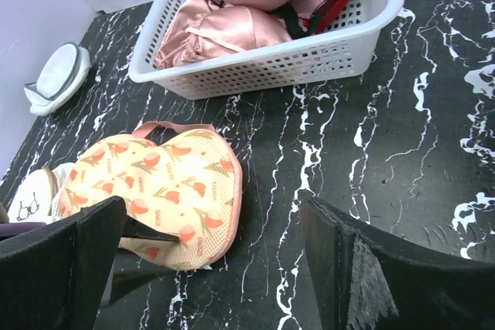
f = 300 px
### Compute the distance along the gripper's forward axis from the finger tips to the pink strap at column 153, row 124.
30.0 centimetres

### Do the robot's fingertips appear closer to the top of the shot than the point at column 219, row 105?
No

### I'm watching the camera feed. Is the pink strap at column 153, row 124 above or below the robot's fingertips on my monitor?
Above

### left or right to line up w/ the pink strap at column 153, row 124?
Left

